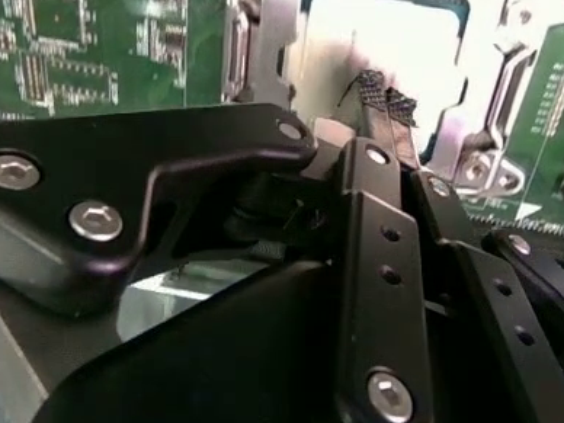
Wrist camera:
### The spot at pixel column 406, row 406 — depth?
Roughly 6.4 cm from the viewpoint.

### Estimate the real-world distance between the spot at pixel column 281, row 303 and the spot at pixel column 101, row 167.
My estimate is 3.1 cm.

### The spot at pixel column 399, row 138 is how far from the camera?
14.1 cm or so.

